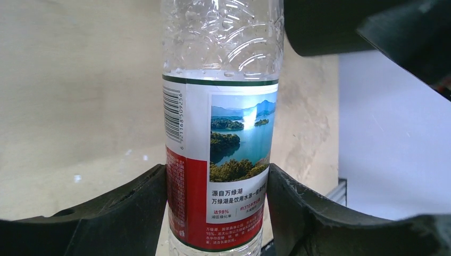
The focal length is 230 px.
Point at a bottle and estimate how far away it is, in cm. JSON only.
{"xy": [224, 34], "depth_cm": 10.3}
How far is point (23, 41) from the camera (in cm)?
19.2
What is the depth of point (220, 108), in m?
0.101
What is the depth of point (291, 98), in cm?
50.1
